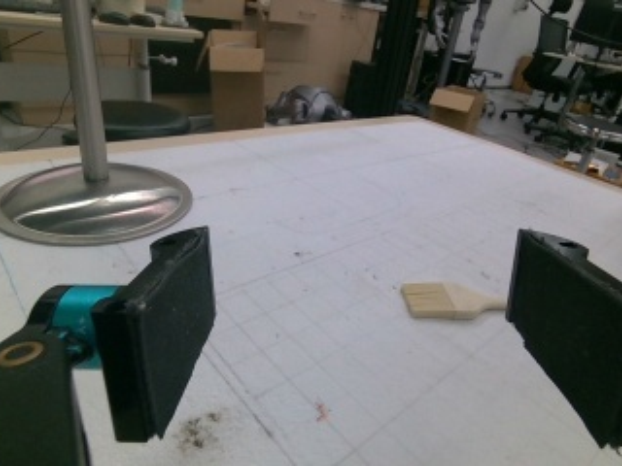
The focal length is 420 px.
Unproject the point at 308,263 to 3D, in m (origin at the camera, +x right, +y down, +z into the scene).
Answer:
(-0.002, 0.022, 0.311)

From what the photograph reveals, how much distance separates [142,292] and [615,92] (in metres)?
4.65

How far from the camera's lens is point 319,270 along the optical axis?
0.30 metres

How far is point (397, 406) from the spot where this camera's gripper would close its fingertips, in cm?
12.8

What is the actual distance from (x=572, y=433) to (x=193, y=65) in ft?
9.57

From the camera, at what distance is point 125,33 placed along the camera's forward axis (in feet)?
4.76

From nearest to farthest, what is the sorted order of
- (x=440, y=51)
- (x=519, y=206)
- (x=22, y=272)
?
(x=22, y=272) < (x=519, y=206) < (x=440, y=51)

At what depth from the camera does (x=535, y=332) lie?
0.299 ft

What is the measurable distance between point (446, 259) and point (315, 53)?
3.19 metres

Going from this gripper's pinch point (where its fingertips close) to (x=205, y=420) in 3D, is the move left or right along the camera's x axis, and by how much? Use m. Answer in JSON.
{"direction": "left", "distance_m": 0.060}

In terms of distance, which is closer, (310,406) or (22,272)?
(310,406)

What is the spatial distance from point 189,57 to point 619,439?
9.748ft

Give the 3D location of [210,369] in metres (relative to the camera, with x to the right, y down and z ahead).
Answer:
(-0.051, 0.070, 0.215)

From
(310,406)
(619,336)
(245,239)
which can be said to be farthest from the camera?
(245,239)

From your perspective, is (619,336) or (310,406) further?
(310,406)

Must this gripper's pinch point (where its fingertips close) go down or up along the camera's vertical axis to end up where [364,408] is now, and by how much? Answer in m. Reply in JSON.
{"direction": "down", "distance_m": 0.079}

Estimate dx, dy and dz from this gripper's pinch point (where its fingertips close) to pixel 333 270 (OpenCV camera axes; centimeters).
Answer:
(0.4, 2.0, 19.4)

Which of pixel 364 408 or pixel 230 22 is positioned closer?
pixel 364 408

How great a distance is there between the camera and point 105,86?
1900 mm

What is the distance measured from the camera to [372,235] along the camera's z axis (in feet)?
1.18

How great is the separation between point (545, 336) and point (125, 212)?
1.019 ft

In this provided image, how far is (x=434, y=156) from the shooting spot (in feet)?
1.92

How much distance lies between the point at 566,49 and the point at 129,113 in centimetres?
378.1

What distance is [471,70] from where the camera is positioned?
3.80 meters

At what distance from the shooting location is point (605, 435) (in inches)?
2.69

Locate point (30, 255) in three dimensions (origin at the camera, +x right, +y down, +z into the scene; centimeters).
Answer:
(-18.4, 1.5, 27.8)

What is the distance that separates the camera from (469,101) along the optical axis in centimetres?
292.2
